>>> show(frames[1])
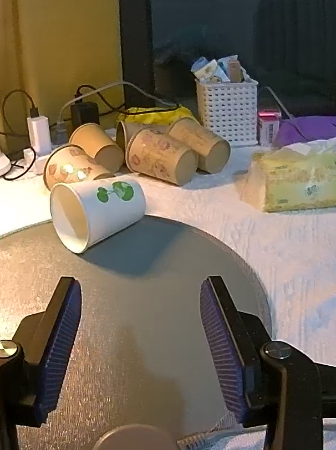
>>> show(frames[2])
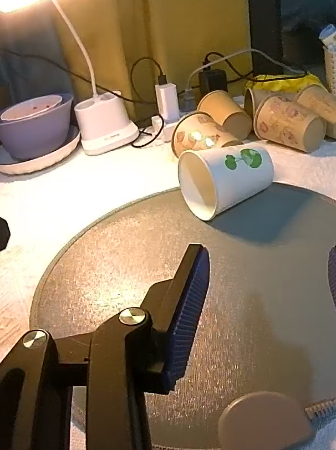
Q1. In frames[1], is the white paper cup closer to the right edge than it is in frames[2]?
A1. no

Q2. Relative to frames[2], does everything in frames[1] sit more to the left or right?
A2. left

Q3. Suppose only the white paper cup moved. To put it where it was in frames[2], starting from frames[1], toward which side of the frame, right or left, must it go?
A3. right

